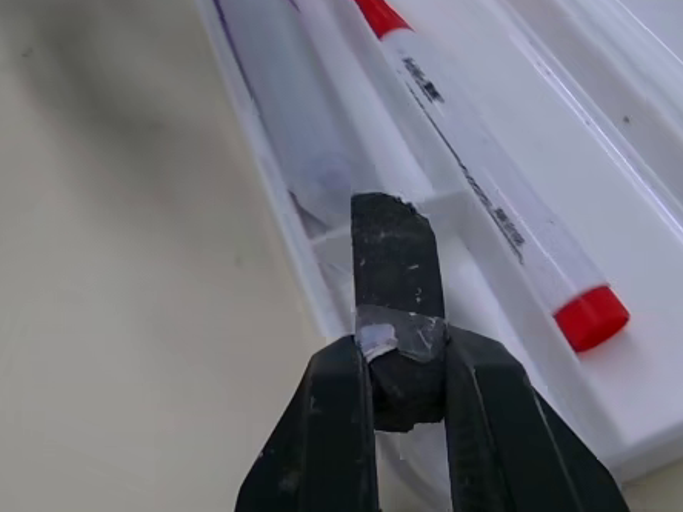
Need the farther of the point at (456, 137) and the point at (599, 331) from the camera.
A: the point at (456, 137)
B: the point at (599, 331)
A
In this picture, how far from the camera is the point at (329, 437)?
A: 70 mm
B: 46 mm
A
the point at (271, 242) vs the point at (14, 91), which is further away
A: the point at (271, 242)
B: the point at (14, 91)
B
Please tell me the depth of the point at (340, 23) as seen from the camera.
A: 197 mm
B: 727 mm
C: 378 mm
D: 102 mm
A
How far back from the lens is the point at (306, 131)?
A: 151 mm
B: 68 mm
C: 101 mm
A
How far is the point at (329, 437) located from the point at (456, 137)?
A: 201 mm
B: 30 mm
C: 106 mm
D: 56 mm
C
